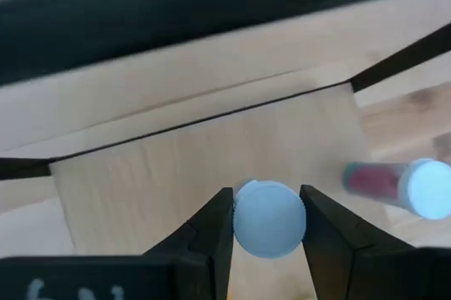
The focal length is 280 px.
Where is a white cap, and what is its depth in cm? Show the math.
Position in the image: (268, 221)
Opposite edges: (267, 257), (271, 182)
Span in pixels = sqrt((271 - 267)**2 + (257 - 182)**2) = 75 px
True span ~ 2.5 cm
Depth = focal length * true span / span in pixels = 280 * 2.5 / 75 = 9.3 cm
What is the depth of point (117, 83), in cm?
21.3
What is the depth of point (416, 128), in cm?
24.9
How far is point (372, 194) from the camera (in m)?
0.150
